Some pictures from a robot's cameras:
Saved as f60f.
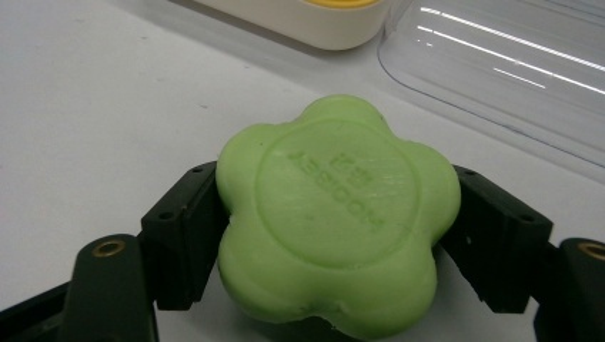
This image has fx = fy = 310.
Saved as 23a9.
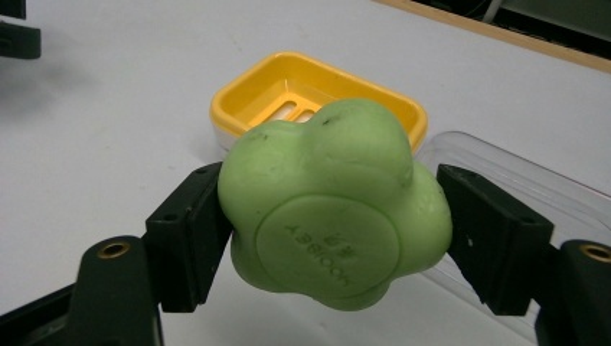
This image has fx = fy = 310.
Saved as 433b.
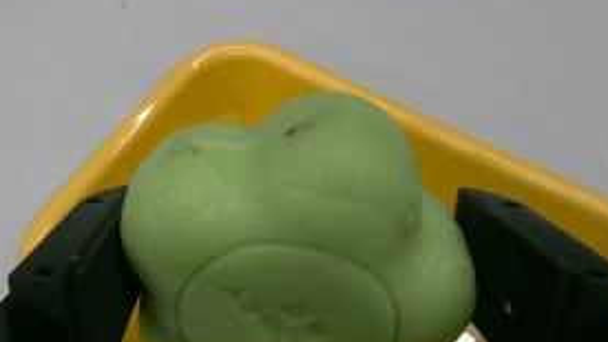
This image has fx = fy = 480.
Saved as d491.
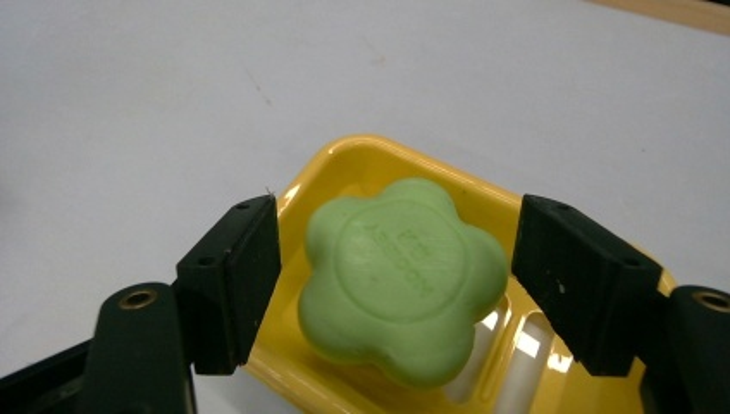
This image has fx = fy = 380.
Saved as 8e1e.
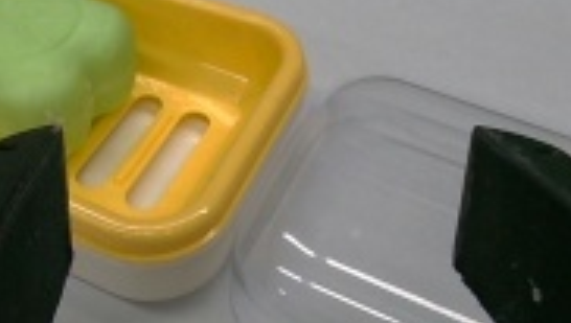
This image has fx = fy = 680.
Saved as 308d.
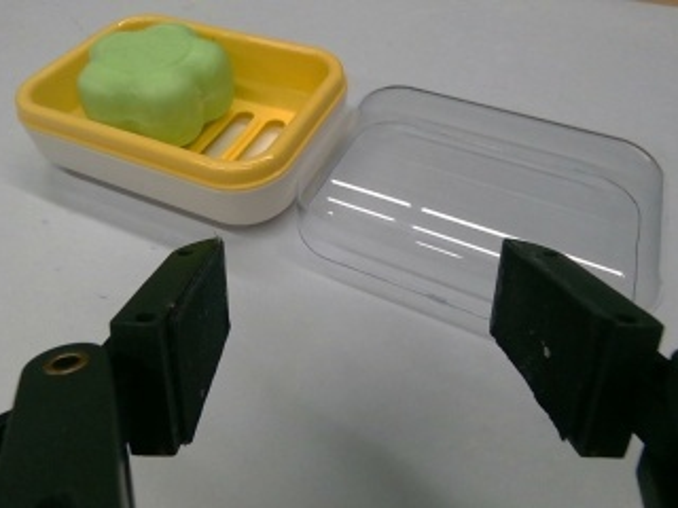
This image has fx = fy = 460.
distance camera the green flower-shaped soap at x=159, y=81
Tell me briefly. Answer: Close to 18.0 cm.
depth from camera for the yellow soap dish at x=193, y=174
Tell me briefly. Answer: Somewhere near 16.6 cm.
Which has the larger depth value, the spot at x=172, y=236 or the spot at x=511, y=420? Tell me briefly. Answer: The spot at x=172, y=236 is farther.
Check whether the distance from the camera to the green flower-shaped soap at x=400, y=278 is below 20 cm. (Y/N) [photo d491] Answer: Y
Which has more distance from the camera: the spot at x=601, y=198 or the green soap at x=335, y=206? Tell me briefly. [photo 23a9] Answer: The spot at x=601, y=198 is deeper.
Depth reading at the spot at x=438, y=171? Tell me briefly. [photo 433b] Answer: The spot at x=438, y=171 sits about 12.7 cm away.
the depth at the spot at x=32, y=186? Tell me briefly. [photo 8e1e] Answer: 8.1 cm, roughly.
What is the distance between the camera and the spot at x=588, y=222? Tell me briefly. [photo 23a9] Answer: I'd say 19.8 cm.
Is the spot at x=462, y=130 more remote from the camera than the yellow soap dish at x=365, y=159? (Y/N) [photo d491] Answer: Y
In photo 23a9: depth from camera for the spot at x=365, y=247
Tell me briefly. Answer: I'd estimate 7.3 cm.
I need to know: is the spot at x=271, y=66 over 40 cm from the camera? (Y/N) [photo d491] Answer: N
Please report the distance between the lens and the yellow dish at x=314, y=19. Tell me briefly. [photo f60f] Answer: 12.0 cm or so.
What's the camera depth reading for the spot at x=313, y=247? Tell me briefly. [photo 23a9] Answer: It's roughly 7.5 cm from the lens.
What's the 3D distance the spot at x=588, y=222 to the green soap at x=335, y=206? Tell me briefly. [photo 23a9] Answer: It's about 21.9 cm.
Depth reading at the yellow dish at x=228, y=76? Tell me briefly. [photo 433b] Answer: It's about 13.6 cm away.
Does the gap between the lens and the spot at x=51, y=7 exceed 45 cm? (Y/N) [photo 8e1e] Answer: N
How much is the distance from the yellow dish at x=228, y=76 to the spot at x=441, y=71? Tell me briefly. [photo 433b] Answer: That's roughly 8.4 cm.
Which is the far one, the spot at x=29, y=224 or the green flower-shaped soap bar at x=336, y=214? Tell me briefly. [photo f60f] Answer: The more distant is the spot at x=29, y=224.
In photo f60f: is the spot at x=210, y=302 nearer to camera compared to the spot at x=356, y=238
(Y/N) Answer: N
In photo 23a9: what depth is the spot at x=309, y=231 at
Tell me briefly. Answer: 7.2 cm from the camera.
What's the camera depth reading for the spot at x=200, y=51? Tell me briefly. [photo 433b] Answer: I'd say 13.3 cm.
